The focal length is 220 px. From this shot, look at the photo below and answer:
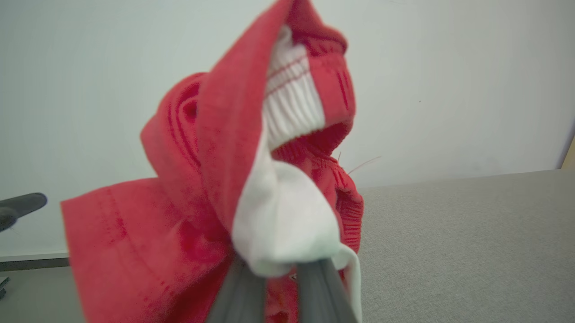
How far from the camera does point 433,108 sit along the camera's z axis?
0.754 meters

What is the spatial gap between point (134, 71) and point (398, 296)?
78.3 centimetres

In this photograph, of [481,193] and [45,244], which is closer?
[481,193]

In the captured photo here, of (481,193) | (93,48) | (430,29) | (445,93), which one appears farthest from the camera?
(445,93)

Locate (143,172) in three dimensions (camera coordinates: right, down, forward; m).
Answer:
(-0.461, -0.025, 0.695)

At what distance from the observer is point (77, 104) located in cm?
59.6

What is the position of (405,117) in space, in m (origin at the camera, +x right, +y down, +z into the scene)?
(0.412, -0.216, 0.752)

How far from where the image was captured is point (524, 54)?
2.379 feet

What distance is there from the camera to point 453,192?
1.560 feet

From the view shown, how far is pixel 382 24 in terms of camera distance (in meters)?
0.632

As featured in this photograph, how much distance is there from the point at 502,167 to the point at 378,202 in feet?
2.841

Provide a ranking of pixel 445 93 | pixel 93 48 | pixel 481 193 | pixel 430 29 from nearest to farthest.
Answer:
pixel 481 193 → pixel 93 48 → pixel 430 29 → pixel 445 93

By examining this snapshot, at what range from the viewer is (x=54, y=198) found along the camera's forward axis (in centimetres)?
67.8

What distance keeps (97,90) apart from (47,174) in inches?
12.77

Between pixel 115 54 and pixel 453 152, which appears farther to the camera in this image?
pixel 453 152

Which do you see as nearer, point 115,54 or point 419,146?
point 115,54

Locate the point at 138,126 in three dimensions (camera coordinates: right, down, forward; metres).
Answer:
(-0.444, -0.160, 0.644)

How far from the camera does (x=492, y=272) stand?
0.274m

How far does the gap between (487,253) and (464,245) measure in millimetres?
28

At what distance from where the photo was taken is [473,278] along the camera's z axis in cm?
27.0

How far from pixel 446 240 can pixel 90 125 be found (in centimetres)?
91.0

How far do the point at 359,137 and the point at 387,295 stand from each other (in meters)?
0.580

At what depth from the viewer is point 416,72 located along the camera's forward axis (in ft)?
2.294
